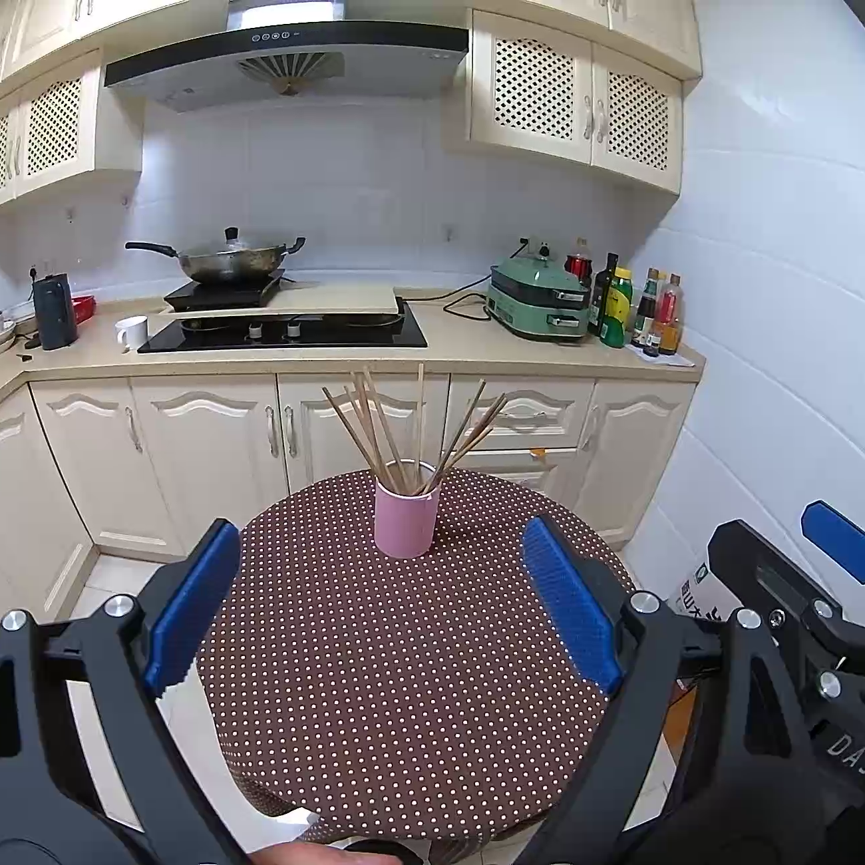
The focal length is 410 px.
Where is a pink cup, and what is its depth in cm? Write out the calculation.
Position in the image: (406, 518)
Edges: (375, 517), (435, 522)
Size in pixels = √((435 - 375)² + (522 - 517)²) = 60 px
True size ≈ 7.5 cm
Distance from the camera = focal length · true size / size in pixels = 410 · 7.5 / 60 = 51.2 cm
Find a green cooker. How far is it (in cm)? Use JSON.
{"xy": [539, 303], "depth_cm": 100.8}
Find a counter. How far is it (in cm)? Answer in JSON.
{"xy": [480, 350], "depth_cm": 97.4}
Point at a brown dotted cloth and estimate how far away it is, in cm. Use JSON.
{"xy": [400, 666], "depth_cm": 37.3}
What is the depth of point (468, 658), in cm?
38.0
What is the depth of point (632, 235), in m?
1.242
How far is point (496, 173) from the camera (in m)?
1.201
